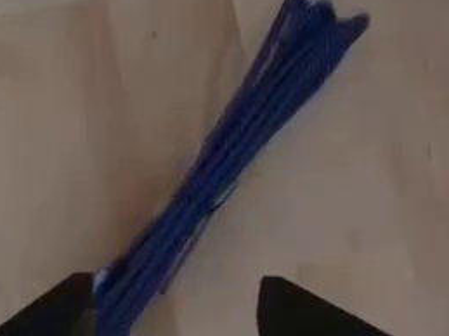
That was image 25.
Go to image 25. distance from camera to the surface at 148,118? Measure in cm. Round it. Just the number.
20
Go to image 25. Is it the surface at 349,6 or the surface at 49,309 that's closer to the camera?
surface at 49,309
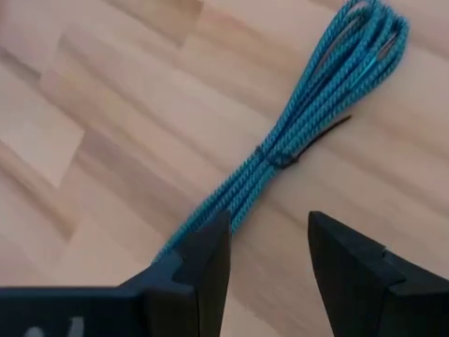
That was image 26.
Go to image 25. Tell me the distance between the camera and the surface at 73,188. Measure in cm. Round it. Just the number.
20
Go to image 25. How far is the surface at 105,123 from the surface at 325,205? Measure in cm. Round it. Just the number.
9
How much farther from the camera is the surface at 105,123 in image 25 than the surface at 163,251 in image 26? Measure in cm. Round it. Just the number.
3
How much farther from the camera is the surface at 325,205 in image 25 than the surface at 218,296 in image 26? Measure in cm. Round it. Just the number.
14
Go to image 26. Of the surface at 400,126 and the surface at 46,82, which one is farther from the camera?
surface at 46,82
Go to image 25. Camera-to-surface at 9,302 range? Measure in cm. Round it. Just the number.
19
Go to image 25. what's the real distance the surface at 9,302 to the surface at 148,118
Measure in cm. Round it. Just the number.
8
